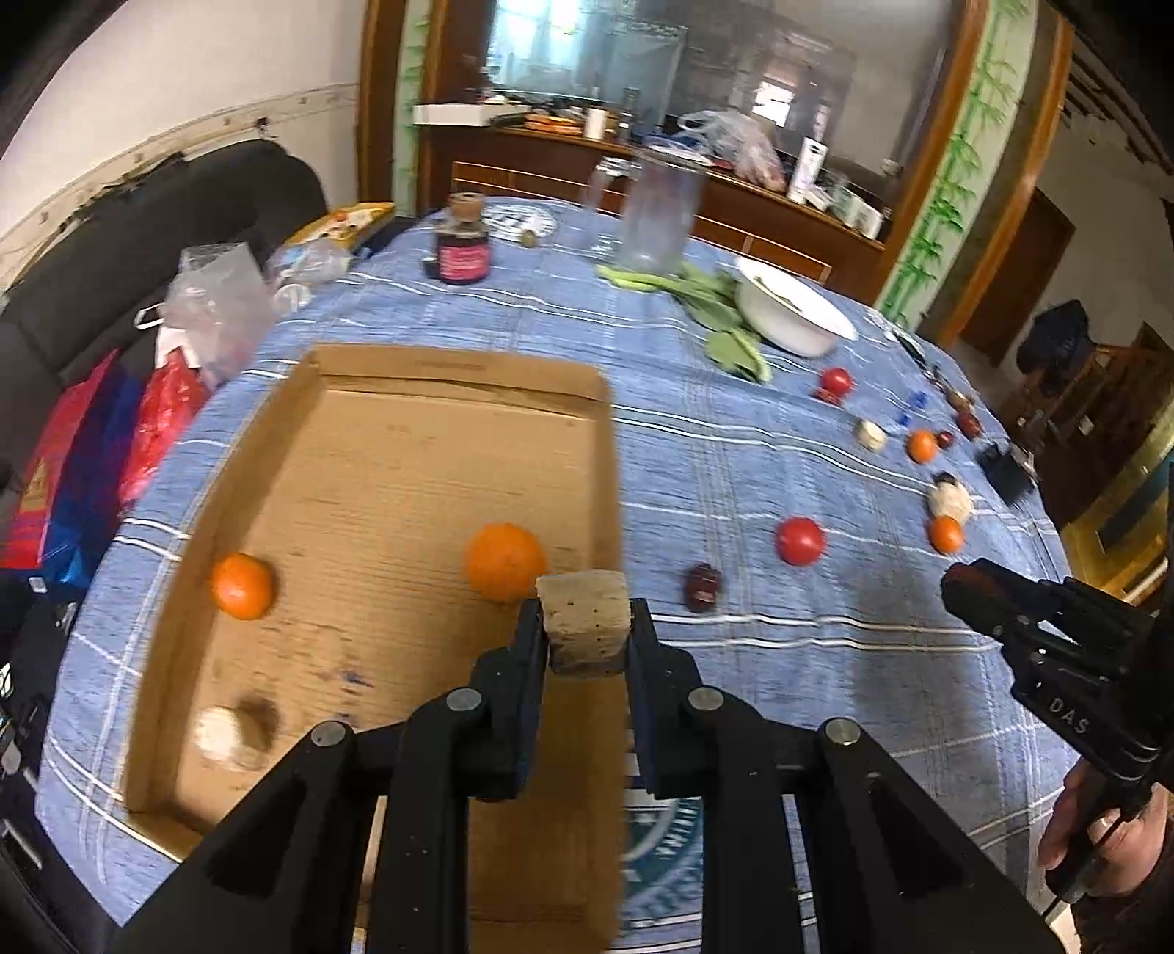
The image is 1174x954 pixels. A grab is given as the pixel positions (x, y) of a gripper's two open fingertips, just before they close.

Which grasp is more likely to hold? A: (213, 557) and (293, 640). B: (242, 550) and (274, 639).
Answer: B

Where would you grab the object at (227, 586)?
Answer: [[218, 633], [284, 557]]

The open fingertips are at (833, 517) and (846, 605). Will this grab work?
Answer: No

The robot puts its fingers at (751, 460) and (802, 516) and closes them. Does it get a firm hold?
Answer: No

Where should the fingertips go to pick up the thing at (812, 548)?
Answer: [[766, 517], [823, 577]]

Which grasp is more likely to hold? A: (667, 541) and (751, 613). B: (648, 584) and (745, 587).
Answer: B

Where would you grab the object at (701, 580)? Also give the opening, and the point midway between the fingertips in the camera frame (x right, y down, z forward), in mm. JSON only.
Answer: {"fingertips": [[664, 583], [733, 594]], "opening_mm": 40, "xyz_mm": [61, 50, 229]}

